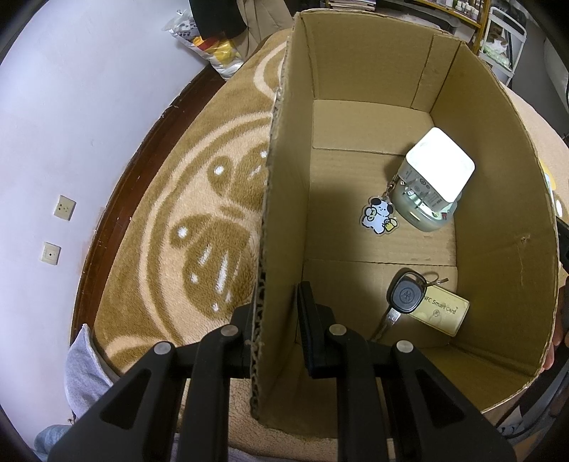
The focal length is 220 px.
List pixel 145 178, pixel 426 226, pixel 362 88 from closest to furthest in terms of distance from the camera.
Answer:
1. pixel 426 226
2. pixel 362 88
3. pixel 145 178

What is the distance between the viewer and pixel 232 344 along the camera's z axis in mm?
71

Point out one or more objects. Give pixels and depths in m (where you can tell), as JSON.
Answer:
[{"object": "dog keychain charm", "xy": [379, 215], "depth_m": 0.164}, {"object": "white wall", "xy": [71, 107]}, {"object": "white travel adapter", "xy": [432, 181], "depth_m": 0.116}, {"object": "car key", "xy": [404, 297], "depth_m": 0.138}, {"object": "NFC card", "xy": [439, 311], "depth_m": 0.125}, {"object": "open cardboard box", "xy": [285, 199], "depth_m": 0.092}]

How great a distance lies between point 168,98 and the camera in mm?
793

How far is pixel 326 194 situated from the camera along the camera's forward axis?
0.578 feet

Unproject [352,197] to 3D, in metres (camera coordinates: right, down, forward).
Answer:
(0.058, -0.028, 0.172)

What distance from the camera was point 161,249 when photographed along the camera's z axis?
0.700 ft

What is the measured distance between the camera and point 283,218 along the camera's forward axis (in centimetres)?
9.2

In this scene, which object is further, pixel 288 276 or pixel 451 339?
pixel 451 339

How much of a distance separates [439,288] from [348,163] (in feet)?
0.42

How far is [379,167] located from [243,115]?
173 millimetres

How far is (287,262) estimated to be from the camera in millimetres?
100

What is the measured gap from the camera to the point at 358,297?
6.02 inches

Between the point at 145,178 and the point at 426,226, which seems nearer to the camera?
the point at 426,226

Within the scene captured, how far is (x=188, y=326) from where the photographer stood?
0.19m

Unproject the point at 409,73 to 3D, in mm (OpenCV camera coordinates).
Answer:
(116, -145, 134)

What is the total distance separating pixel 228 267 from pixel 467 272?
0.677 feet

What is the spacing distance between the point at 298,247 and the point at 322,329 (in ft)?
0.20
